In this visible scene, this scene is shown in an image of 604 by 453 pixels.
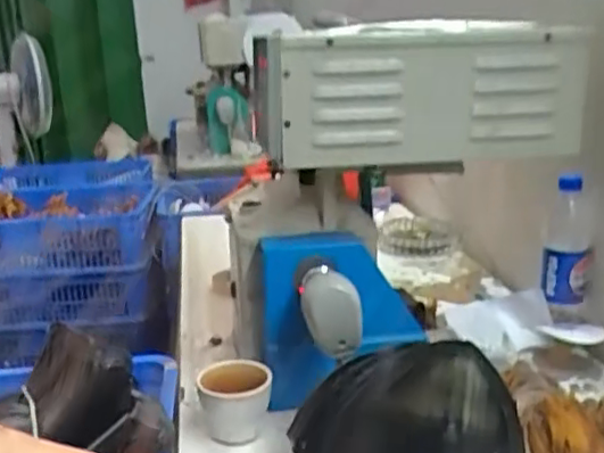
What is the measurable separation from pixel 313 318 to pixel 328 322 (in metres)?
0.019

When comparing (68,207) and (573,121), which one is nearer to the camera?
(573,121)

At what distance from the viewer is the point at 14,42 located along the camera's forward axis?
245.1 centimetres

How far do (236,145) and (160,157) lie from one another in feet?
2.718

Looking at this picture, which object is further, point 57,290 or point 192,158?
point 192,158

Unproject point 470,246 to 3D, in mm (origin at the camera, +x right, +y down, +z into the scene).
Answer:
(314, 38, 1339)

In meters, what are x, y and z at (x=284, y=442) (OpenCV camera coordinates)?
(-0.018, 0.221, 0.721)

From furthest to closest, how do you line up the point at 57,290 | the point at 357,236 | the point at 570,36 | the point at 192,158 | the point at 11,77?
the point at 11,77, the point at 192,158, the point at 57,290, the point at 357,236, the point at 570,36

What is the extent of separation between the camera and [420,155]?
0.760 metres

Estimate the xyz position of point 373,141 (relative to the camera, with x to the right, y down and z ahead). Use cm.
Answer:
(7.2, -8.5, 72.3)

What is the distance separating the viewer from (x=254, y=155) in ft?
6.441

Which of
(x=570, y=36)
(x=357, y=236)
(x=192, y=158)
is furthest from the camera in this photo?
(x=192, y=158)

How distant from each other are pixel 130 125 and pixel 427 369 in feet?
8.200

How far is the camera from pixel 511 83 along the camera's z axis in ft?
2.353

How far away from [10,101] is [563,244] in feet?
7.245

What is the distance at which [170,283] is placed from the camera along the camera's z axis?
5.586 ft

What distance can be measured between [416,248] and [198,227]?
56.0 cm

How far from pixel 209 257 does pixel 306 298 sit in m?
0.897

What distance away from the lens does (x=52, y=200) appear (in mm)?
1833

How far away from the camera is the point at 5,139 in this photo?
2.549m

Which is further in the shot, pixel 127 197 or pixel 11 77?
pixel 11 77

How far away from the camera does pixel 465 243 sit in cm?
133.8

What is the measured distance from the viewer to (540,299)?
0.938m
